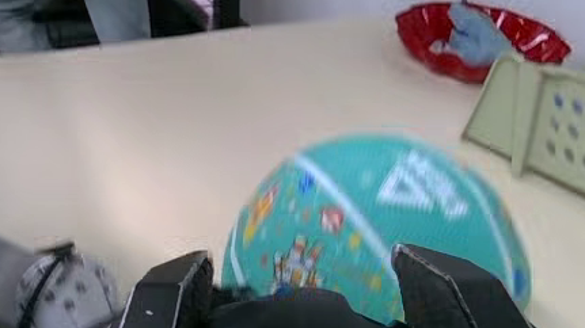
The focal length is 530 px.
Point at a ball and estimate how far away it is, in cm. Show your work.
Pixel: (325, 221)
Edges: (253, 197), (526, 261)
Size in pixels = sqrt((526 - 253)^2 + (261 - 197)^2) = 280 px
Actual size: about 14.3 cm
Distance = focal length * actual size / size in pixels = 530 * 14.3 / 280 = 27.1 cm
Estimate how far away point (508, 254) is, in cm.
24.7
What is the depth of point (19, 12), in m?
1.316
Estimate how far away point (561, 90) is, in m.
0.470
